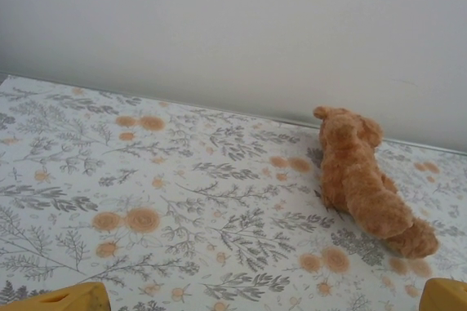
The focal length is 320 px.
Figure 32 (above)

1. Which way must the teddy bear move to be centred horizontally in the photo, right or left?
left
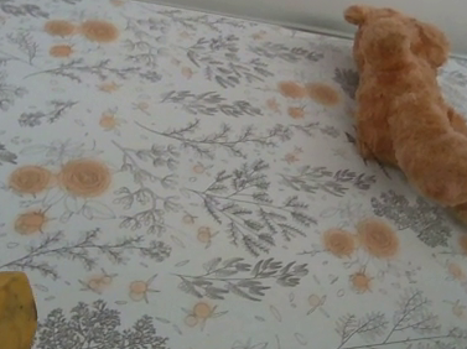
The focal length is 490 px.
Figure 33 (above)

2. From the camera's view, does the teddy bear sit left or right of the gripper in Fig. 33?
right
